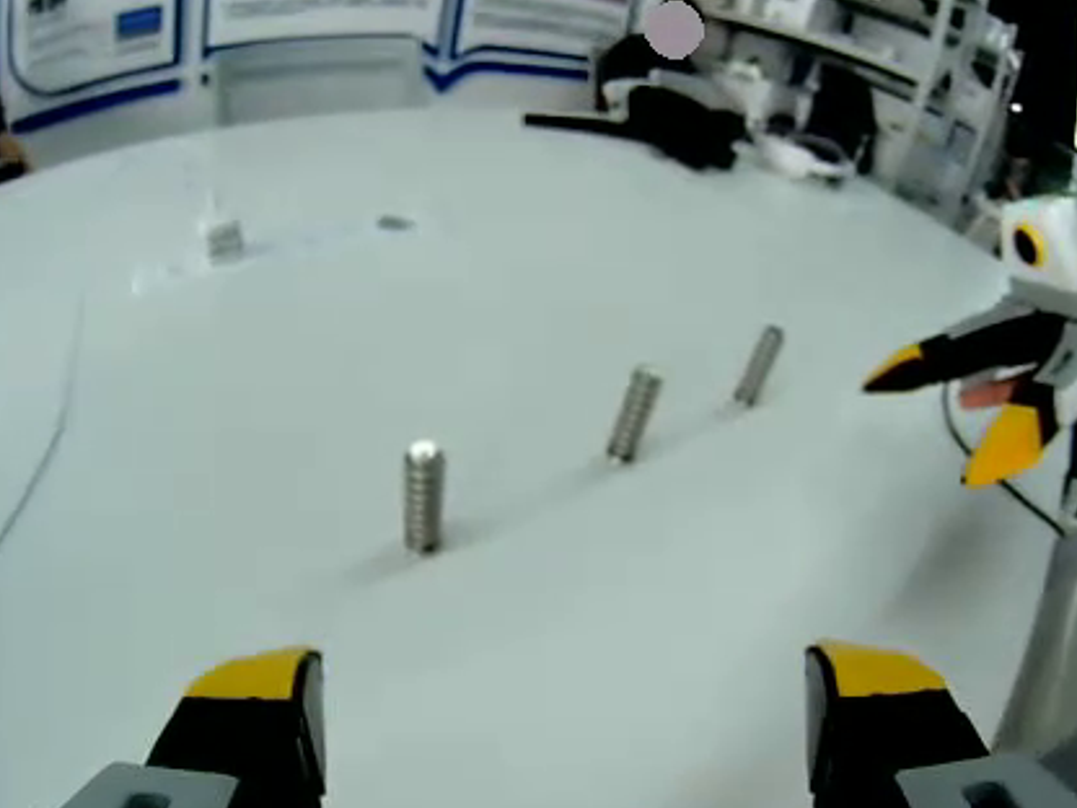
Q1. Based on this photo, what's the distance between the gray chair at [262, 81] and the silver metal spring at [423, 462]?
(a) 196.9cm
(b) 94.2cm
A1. b

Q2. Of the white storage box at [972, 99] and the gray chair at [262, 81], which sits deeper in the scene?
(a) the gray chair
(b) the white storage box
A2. b

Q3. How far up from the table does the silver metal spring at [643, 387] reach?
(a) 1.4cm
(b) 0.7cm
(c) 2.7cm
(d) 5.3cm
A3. d

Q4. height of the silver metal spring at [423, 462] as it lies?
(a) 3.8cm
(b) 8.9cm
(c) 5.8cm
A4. c

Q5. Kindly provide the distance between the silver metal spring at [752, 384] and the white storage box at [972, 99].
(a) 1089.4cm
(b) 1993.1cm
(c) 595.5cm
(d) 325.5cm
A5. d

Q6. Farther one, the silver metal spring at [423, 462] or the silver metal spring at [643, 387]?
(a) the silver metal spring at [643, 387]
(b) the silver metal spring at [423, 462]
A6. a

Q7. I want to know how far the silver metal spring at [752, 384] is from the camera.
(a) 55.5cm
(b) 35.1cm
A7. b

